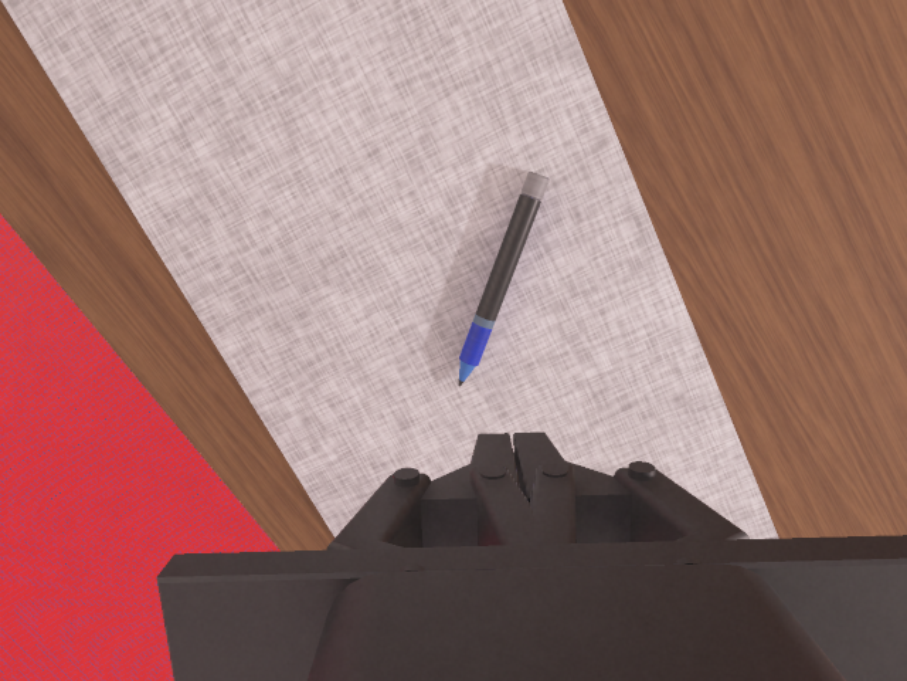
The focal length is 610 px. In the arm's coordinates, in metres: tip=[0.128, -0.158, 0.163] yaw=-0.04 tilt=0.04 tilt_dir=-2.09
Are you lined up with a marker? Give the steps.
Marker: at (502, 273)
Spot straight below the gripper: (485, 273)
Error right in the picture ≈ 0.009 m
Error up in the picture ≈ 0.002 m
Picture right, in the arm's axes = (cos(yaw), sin(yaw)) = (cos(-0.04), sin(-0.04)) = (0.999, -0.040)
Picture up, in the arm's axes = (-sin(yaw), cos(yaw)) = (0.040, 0.999)
Move = error right × picture right + error up × picture up = 0.009 × (0.999, -0.040) + 0.002 × (0.040, 0.999) = (0.009, 0.002) m
New position = tip + move = (0.128, -0.158) + (0.009, 0.002) = (0.137, -0.156) m
Length of the move = √(0.009² + 0.002²) = 0.009 m
Lined up (within 0.02 m)? 0.009 < 0.02, so yes
